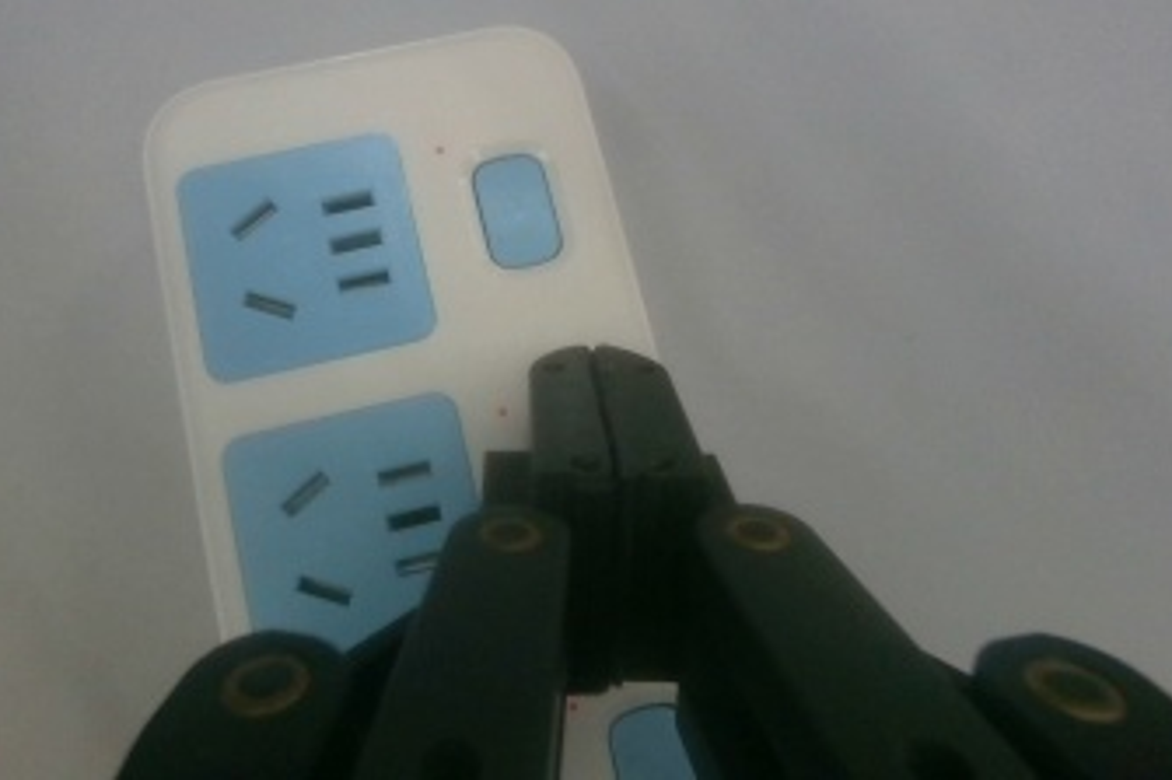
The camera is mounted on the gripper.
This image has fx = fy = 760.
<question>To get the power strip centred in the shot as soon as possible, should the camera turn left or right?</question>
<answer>Left</answer>
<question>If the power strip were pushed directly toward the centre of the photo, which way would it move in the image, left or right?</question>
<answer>Right</answer>
